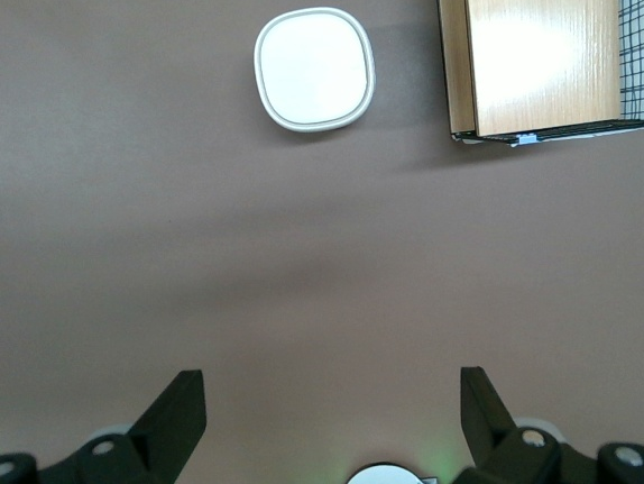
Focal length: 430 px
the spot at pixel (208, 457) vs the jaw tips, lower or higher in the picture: Lower
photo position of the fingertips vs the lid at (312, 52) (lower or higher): Lower
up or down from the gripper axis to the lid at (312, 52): Up
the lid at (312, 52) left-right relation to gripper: Left
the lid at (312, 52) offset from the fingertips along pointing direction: 0.349 m
